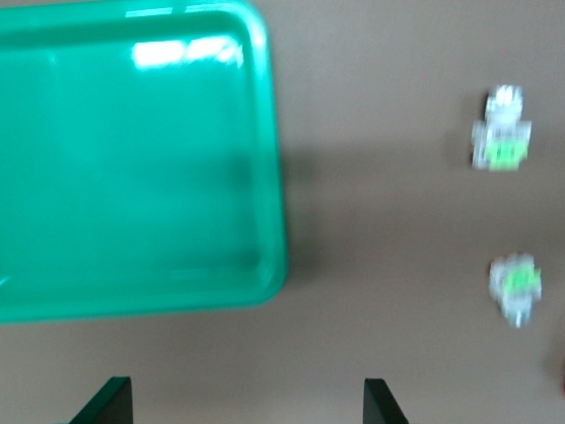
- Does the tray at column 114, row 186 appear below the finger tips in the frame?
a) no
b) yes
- a)
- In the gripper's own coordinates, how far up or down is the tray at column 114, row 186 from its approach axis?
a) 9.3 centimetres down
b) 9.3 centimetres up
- b)
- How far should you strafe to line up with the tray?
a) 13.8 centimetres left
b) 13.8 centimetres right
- a)
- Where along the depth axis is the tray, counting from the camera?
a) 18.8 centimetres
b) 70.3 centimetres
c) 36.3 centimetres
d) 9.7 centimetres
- c)
